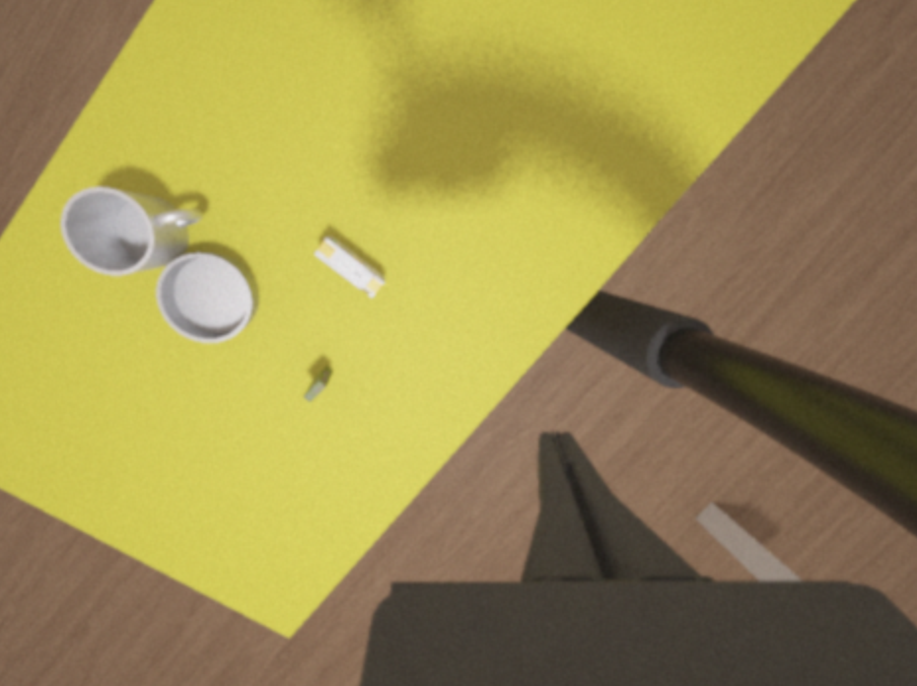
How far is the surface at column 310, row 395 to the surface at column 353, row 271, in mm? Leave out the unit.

136

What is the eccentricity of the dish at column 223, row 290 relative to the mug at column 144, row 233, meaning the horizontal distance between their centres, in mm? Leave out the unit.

85

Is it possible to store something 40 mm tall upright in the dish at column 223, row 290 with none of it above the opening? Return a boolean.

false

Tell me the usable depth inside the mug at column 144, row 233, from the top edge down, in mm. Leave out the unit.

70

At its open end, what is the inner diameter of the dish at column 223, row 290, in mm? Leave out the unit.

82

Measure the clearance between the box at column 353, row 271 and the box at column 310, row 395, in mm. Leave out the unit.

101

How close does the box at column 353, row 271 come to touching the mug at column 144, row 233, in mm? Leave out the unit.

109

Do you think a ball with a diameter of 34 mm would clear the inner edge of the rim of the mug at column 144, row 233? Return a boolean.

true

